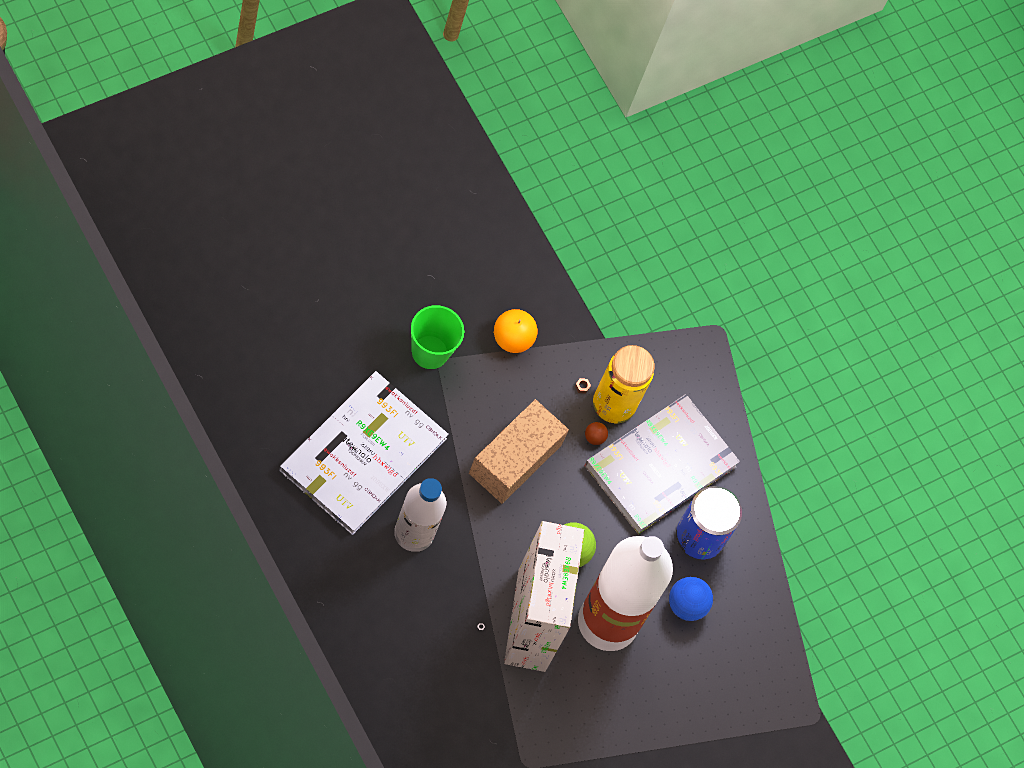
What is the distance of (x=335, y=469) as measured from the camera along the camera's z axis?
4328 millimetres

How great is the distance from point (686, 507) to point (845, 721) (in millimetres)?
775

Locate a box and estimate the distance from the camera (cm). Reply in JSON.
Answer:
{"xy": [544, 596], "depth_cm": 411.0}

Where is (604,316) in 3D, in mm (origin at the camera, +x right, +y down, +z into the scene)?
(159, -116, 5240)

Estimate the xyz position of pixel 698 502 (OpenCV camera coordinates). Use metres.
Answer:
(0.263, 0.167, 4.297)

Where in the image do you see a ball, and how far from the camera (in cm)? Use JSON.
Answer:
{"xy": [596, 433], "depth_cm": 440.0}

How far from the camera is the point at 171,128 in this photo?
451.8 cm

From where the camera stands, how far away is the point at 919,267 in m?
5.378

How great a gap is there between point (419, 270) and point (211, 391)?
0.367 m

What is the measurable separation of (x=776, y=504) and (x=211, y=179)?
121.8 cm

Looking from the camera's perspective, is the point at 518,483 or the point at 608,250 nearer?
the point at 518,483

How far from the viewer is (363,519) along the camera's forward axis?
14.125ft

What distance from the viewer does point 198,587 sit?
4.312 meters

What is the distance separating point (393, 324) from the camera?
4452 mm

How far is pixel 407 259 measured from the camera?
449.7cm

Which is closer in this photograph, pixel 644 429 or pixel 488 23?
pixel 644 429

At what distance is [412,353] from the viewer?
4.425 meters

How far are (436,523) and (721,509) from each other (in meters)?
0.407
